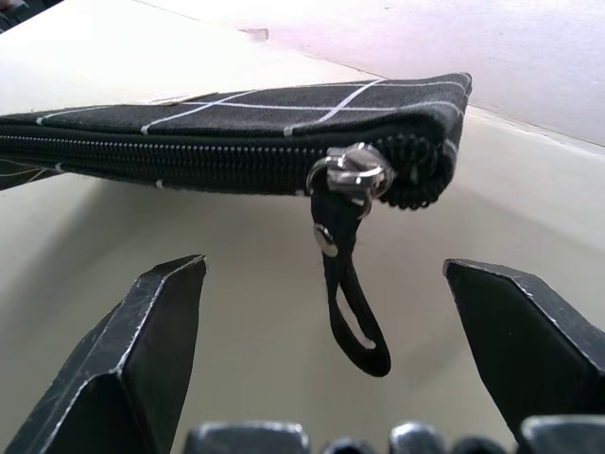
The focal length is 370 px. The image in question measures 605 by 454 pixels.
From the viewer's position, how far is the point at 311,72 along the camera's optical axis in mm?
224

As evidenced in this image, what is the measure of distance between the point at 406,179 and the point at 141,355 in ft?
0.180

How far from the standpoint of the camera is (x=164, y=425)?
6.5 cm

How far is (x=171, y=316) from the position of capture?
0.236 feet

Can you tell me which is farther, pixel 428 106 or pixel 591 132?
pixel 591 132

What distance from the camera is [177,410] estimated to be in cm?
7.0

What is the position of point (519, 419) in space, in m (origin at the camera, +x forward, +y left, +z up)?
(0.072, -0.043, -0.038)

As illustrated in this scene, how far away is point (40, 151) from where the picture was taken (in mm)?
117

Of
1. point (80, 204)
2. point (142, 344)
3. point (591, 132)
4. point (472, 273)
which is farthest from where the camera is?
point (80, 204)

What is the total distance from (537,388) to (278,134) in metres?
0.068

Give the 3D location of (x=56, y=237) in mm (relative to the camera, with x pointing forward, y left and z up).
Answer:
(202, 132, -6)

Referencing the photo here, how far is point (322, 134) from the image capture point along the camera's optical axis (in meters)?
0.073

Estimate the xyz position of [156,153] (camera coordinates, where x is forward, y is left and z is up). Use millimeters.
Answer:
(95, 36, 18)

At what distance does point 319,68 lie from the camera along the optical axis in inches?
8.83

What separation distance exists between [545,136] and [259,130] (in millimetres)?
144

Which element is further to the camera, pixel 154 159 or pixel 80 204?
pixel 80 204

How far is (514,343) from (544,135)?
127mm

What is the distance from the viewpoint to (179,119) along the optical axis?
0.097 m

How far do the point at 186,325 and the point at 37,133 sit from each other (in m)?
0.086

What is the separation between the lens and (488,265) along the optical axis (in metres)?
0.088

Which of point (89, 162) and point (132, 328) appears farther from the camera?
point (89, 162)

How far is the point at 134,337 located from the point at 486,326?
0.072 m

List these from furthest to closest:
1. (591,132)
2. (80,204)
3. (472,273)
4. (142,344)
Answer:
(80,204), (591,132), (472,273), (142,344)
